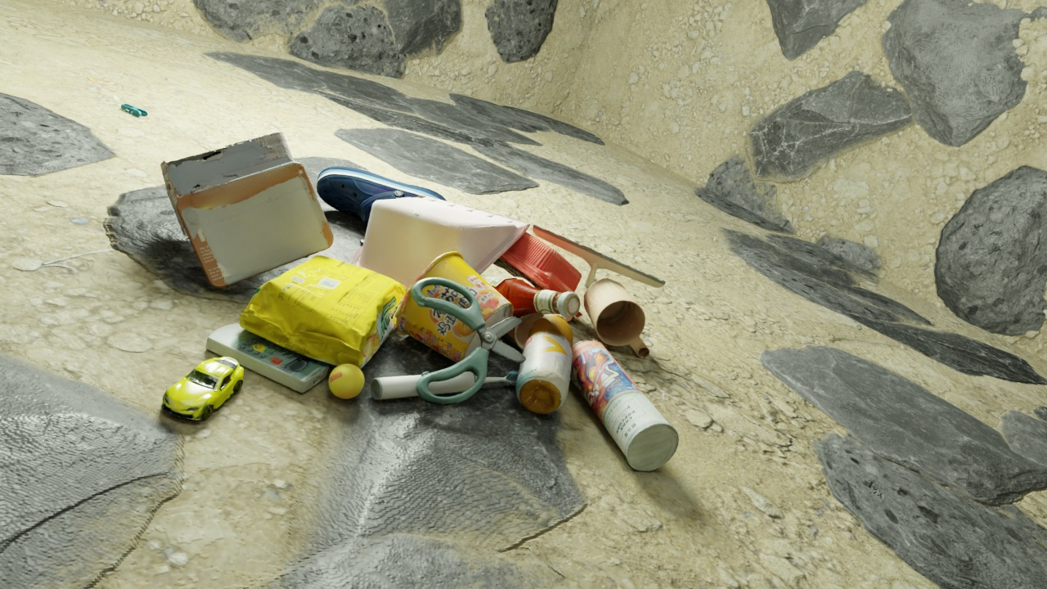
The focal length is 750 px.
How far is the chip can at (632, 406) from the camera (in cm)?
100.5
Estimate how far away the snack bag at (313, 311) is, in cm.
97.3
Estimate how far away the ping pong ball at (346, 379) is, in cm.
86.0
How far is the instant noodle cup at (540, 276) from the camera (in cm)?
130.3
